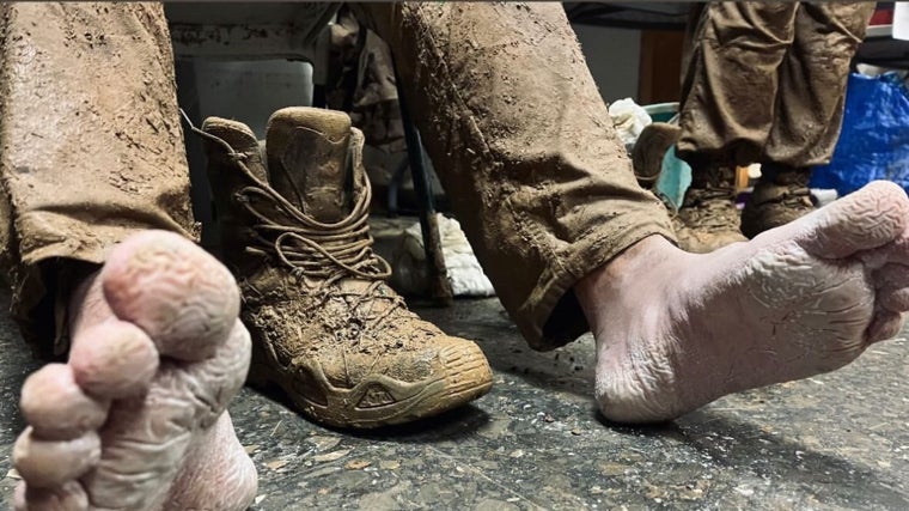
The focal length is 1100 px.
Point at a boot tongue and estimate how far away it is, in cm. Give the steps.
Position in the image: (311, 160)
Edges: (297, 108), (328, 223)
Span in pixels = √((328 − 297)² + (223 − 108)²) = 119 px
Physical span ≈ 10.1 cm
Distance = focal length × physical span / span in pixels = 1100 × 10.1 / 119 = 93.4 cm
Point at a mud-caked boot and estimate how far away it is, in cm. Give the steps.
Position in the image: (325, 278)
Edges: (237, 122), (404, 421)
Span in pixels = √((404 − 237)² + (421 − 122)²) = 342 px
Physical span ≈ 29.0 cm
Distance = focal length × physical span / span in pixels = 1100 × 29.0 / 342 = 93.3 cm
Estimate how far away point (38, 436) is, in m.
0.584
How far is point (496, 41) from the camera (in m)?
0.952
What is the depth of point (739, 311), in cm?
79.5
